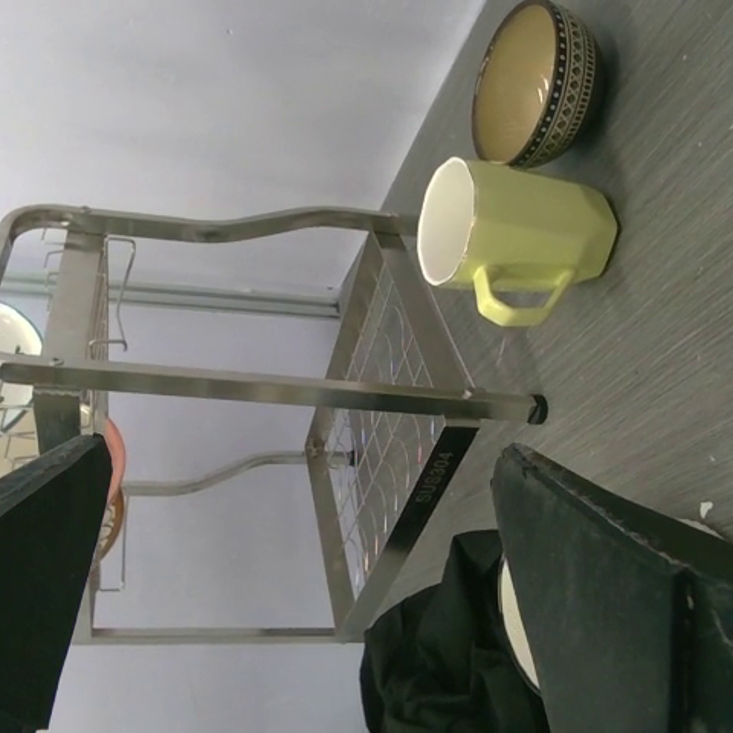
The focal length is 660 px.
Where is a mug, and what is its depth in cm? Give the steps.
Pixel: (519, 228)
Edges: (419, 224), (603, 270)
Size in the image = sqrt((603 - 419)^2 + (270 - 224)^2) = 190 px
Physical size ≈ 12.4 cm
Depth = focal length * physical size / size in the image = 660 * 12.4 / 190 = 43.1 cm
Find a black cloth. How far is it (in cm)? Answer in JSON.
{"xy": [442, 683], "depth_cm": 52.1}
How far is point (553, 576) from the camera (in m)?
0.113
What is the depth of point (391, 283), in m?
0.680
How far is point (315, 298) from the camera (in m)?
1.128
